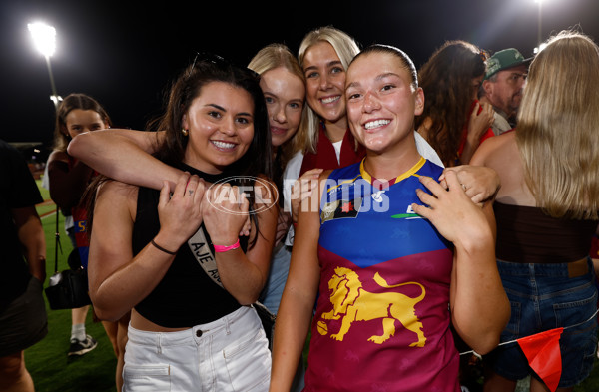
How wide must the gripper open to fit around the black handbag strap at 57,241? Approximately 0.01 m.
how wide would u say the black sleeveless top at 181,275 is Approximately 0.29 m.
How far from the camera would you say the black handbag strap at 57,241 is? Approximately 1.46 m.
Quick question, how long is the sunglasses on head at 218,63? Approximately 0.16 m.
